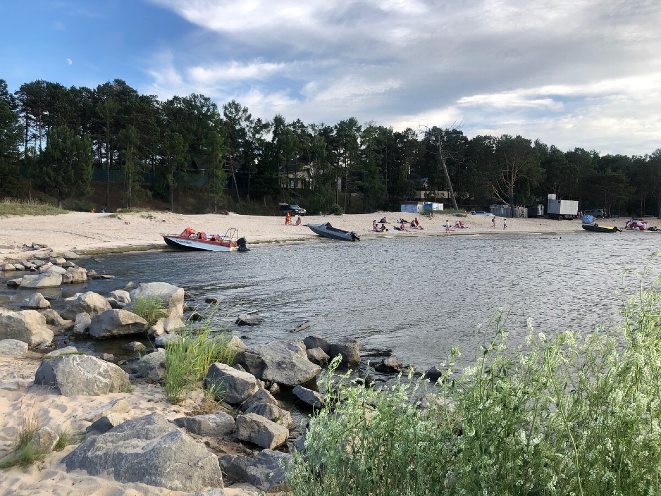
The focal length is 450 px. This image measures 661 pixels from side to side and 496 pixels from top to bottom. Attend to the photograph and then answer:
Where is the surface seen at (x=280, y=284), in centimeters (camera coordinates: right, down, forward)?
(-219, 159, 2000)

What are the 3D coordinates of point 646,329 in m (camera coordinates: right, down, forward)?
(2.31, 0.59, 3.32)

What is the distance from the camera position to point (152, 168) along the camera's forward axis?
2680 inches

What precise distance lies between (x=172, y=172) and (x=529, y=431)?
66.3 m

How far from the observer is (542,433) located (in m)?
2.93

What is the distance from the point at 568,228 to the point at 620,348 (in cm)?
6639

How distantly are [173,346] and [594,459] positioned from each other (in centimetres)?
688

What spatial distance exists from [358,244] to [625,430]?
38.3 m

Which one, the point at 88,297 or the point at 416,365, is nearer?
the point at 416,365

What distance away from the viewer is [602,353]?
3359 mm

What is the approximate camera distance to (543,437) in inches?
107

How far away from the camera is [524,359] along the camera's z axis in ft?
9.87

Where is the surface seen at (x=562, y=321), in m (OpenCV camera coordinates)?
(6.93, 2.20, 13.59)

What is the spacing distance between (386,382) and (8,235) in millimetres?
31414

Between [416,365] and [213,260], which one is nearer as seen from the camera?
[416,365]

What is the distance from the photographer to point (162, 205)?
213ft

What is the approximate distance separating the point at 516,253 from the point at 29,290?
31.4 meters

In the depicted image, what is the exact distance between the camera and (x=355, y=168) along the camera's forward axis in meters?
77.4

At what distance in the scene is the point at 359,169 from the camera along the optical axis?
7744cm

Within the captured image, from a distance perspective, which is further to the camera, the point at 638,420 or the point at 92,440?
the point at 92,440

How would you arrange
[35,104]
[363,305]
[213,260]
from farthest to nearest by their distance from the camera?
[35,104] > [213,260] > [363,305]

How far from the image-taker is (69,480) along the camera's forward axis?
432 centimetres

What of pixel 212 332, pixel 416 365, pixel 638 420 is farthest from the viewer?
pixel 212 332
